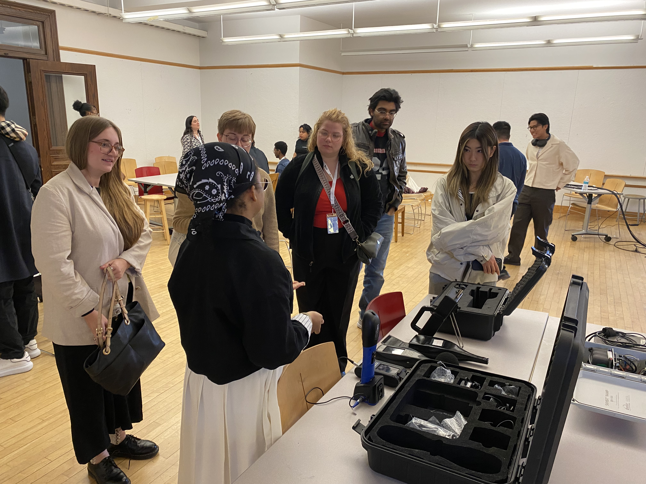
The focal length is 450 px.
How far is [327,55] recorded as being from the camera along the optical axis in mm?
9688

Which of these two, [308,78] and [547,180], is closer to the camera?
[547,180]

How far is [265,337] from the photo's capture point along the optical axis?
123 cm

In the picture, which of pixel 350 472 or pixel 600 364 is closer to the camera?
pixel 350 472

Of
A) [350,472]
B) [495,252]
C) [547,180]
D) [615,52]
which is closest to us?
[350,472]

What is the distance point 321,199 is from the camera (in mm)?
2432

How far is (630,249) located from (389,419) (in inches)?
271

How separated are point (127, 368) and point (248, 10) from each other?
554 cm

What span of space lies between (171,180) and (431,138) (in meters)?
5.83

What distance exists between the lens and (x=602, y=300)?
4.42 meters

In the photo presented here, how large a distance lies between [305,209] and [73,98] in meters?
6.35

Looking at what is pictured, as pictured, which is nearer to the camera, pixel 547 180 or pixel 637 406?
pixel 637 406

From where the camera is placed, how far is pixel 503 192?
2348 millimetres

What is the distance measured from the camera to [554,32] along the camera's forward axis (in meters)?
8.30

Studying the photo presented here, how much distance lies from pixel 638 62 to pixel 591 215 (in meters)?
2.79

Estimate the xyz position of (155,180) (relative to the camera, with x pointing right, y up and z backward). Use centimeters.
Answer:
(-225, 82, -602)

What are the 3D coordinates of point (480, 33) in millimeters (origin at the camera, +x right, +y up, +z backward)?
(3103, 4122, -8852)

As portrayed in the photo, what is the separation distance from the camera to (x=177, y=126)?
378 inches

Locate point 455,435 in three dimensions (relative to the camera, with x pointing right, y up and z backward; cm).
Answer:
(33, -48, -112)

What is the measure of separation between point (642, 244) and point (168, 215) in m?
6.98

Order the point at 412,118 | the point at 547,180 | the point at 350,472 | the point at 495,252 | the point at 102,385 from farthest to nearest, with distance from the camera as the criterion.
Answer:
the point at 412,118
the point at 547,180
the point at 495,252
the point at 102,385
the point at 350,472

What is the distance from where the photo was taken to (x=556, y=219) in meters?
8.58

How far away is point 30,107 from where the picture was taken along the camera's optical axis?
6410 mm
